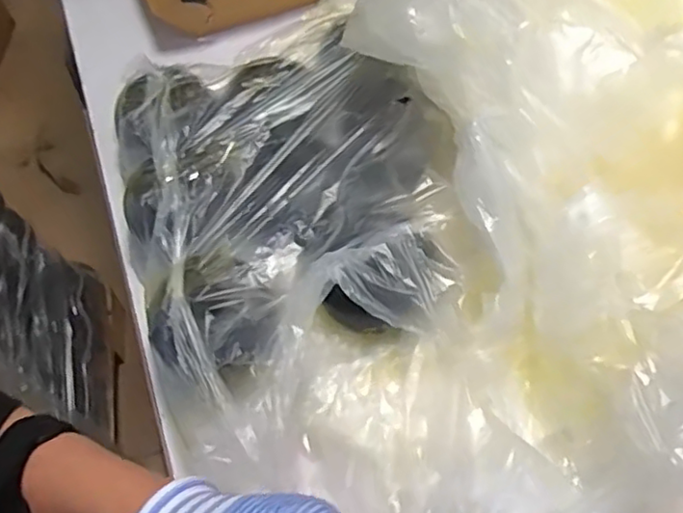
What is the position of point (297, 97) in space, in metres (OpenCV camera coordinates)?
(-0.053, -0.187, 0.757)

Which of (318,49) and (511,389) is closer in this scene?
(511,389)

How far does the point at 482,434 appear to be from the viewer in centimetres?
50.3

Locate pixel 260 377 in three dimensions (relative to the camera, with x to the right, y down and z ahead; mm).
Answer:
(-72, 108, 571)

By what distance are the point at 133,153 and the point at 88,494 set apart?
1.638 feet

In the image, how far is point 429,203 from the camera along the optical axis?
62.1 centimetres

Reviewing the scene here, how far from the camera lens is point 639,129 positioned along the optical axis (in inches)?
20.59

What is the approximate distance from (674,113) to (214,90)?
1.625ft

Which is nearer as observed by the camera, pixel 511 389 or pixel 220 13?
pixel 511 389

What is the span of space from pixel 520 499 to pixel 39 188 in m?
1.621

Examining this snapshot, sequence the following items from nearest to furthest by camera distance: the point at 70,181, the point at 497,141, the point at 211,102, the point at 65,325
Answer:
the point at 497,141, the point at 211,102, the point at 65,325, the point at 70,181

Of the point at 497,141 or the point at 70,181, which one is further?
the point at 70,181

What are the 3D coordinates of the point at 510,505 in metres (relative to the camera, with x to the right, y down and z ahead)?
(0.127, 0.188, 0.489)

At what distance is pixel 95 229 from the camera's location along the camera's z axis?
1728 mm

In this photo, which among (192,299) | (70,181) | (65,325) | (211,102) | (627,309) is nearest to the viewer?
(627,309)

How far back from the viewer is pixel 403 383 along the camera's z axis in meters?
0.620

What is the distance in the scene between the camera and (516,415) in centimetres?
60.1

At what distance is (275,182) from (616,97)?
34.1 cm

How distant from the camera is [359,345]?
0.656 meters

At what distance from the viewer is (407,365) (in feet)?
2.066

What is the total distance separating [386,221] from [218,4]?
49.3 centimetres

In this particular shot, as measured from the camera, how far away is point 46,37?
6.026 feet

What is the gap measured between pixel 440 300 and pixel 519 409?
137 millimetres
